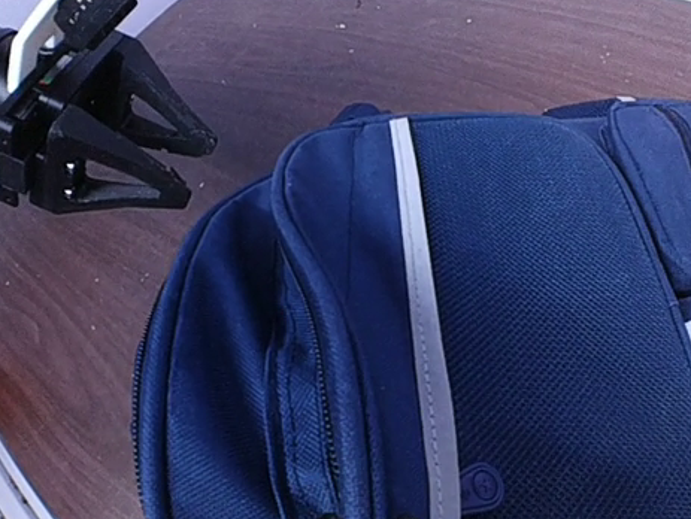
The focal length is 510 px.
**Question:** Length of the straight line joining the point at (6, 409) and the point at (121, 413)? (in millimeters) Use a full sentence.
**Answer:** From the point at (6, 409) to the point at (121, 413) it is 143 millimeters.

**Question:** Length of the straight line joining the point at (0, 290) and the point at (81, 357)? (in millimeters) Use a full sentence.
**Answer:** From the point at (0, 290) to the point at (81, 357) it is 178 millimeters.

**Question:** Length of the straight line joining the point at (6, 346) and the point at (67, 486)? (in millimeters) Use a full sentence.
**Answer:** From the point at (6, 346) to the point at (67, 486) it is 173 millimeters.

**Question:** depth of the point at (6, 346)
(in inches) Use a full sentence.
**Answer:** The distance from the camera to the point at (6, 346) is 15.9 inches.

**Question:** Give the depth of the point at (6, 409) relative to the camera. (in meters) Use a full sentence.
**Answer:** Seen from the camera, the point at (6, 409) lies at a depth of 0.365 meters.

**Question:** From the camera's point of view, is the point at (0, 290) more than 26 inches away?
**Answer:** no

